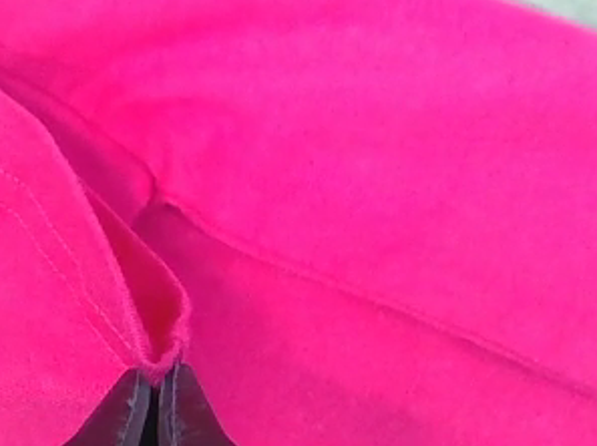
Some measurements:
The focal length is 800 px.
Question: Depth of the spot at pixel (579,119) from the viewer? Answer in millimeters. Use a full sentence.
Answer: The camera is separated from the spot at pixel (579,119) by 206 mm.

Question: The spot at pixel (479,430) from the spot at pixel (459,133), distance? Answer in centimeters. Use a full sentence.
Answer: Measured point to point, the spot at pixel (479,430) and the spot at pixel (459,133) are 7.7 cm apart.

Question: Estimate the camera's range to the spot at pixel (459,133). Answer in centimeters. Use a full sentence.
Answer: The spot at pixel (459,133) appears at a camera distance of 20.3 cm.

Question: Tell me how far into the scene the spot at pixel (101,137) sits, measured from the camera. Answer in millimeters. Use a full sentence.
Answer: The z-distance from the camera to the spot at pixel (101,137) is 191 mm.

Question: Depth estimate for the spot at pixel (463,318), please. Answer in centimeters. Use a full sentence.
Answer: The camera is separated from the spot at pixel (463,318) by 20.8 cm.

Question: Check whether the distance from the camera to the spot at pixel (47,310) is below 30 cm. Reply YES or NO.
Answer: YES

